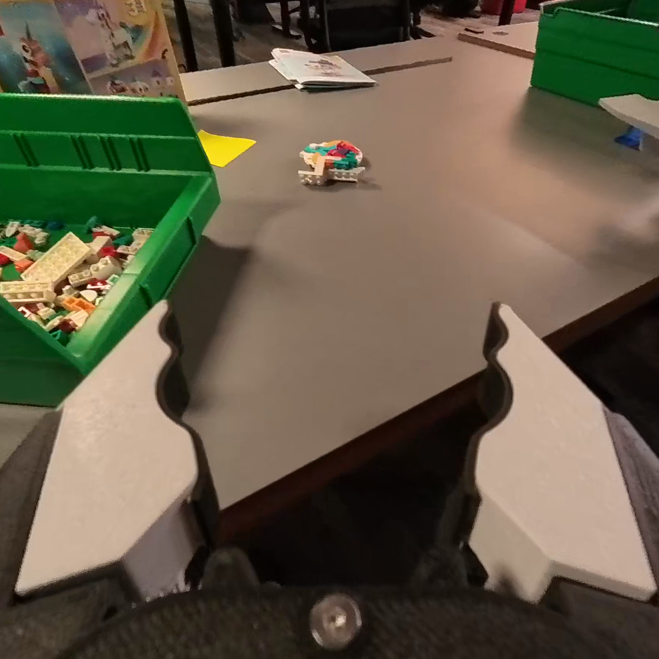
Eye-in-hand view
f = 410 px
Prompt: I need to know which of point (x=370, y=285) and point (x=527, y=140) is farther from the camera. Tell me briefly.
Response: Of point (x=370, y=285) and point (x=527, y=140), the more distant from the viewpoint is point (x=527, y=140).

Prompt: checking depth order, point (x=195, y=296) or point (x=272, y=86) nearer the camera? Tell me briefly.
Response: Of point (x=195, y=296) and point (x=272, y=86), nearest the camera position is point (x=195, y=296).

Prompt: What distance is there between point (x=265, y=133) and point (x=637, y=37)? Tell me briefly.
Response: The distance separating point (x=265, y=133) and point (x=637, y=37) is roughly 47.0 cm.

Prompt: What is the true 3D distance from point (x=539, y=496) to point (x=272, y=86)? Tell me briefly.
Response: distance from point (x=539, y=496) to point (x=272, y=86) is roughly 74.0 cm

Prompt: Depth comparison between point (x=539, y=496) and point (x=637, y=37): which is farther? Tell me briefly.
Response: Of the pair point (x=539, y=496) and point (x=637, y=37), the one farther out is point (x=637, y=37).

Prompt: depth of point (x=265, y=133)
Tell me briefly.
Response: Point (x=265, y=133) is at a depth of 53.4 cm.

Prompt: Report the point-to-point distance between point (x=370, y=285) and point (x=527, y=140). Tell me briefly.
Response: The distance from point (x=370, y=285) to point (x=527, y=140) is 34.7 cm.

